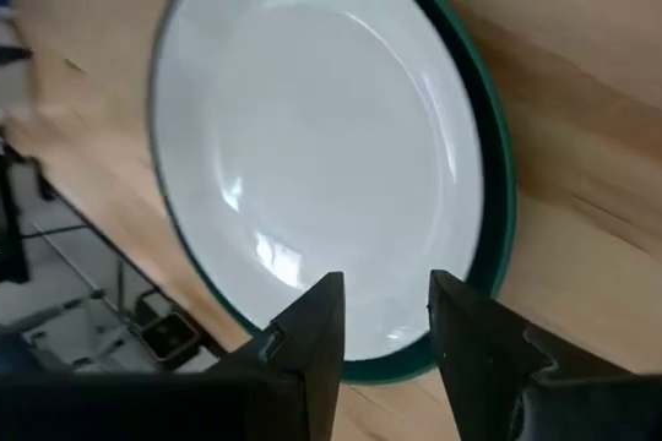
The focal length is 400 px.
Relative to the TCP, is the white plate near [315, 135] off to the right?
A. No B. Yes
A
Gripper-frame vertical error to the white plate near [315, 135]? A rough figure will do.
Up: 17 mm
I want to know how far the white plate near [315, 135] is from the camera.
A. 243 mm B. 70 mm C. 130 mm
A
